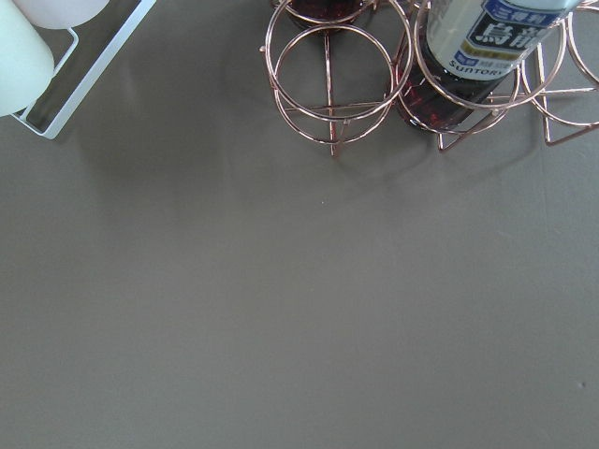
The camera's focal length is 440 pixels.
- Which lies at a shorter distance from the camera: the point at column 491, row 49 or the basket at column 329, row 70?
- the point at column 491, row 49
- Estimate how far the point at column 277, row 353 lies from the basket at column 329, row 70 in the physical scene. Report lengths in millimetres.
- 244 mm
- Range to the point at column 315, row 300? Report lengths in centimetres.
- 36.6 cm
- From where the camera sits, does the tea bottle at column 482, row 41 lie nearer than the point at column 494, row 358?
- yes
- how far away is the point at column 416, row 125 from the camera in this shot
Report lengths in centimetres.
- 36.0 cm
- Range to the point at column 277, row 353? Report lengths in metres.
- 0.365 m
